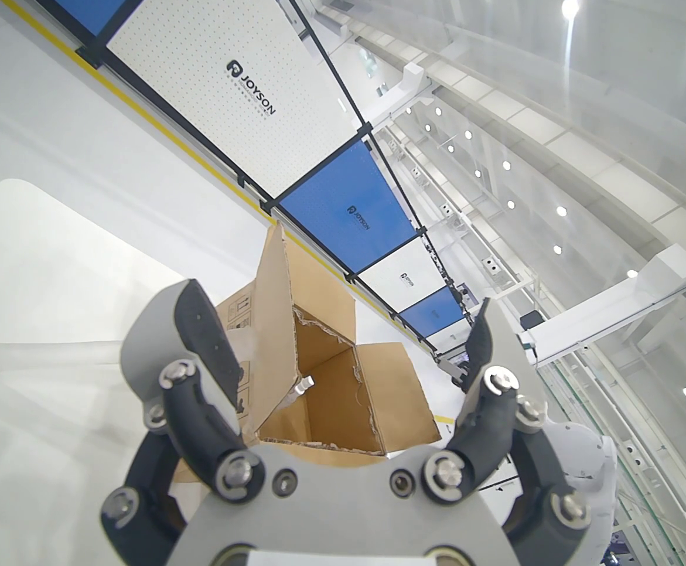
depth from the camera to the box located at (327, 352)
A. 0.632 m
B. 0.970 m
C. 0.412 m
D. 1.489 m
A

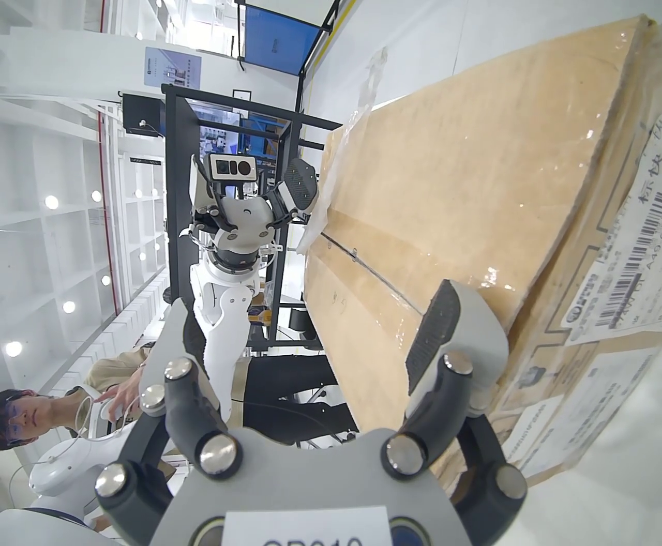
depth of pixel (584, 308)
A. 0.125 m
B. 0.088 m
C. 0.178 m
B

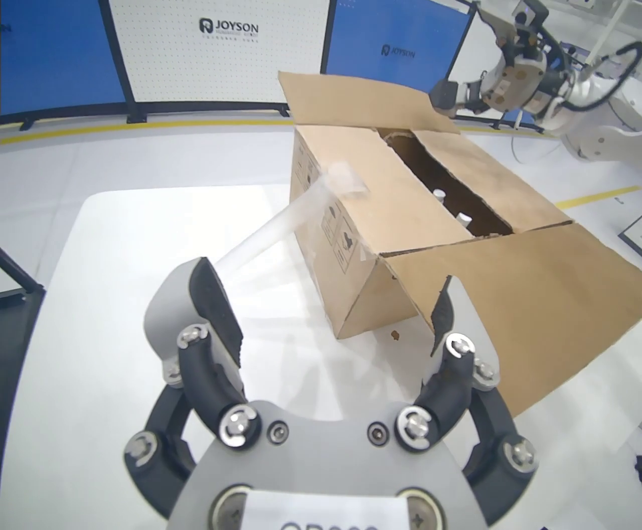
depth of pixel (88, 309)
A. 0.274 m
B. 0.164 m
A

